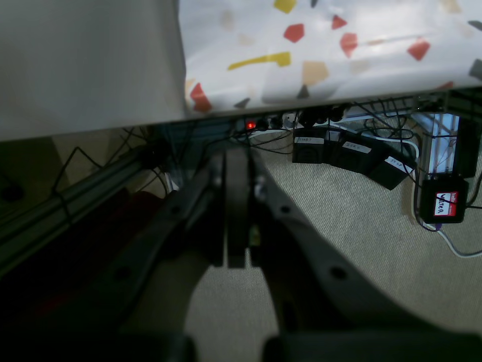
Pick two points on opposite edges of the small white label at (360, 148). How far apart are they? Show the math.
Physical size ≈ 7.9 cm
Edge pixels: (344, 144), (370, 151)
Size in pixels = sqrt((370 - 344)^2 + (151 - 144)^2) = 27 px
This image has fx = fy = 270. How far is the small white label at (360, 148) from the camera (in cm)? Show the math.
Depth = focal length * physical size / size in pixels = 270 * 7.9 / 27 = 79.0 cm
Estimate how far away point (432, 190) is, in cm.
76.9
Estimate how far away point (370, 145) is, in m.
0.792
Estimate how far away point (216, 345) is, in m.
1.275
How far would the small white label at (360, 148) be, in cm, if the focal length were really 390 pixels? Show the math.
Depth = focal length * physical size / size in pixels = 390 * 7.9 / 27 = 114.1 cm
